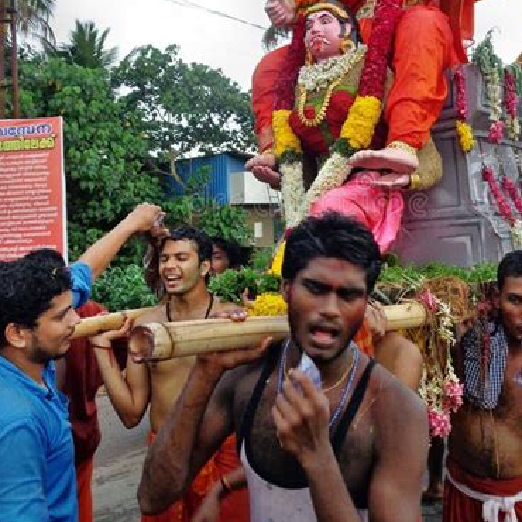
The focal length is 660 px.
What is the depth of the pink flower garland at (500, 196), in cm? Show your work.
Opposite edges: (483, 166), (511, 225)
Physical span: about 41.6 cm
Span in pixels = sqrt((511 - 483)^2 + (225 - 166)^2) = 65 px
Distance = focal length * physical span / span in pixels = 660 * 41.6 / 65 = 422.4 cm
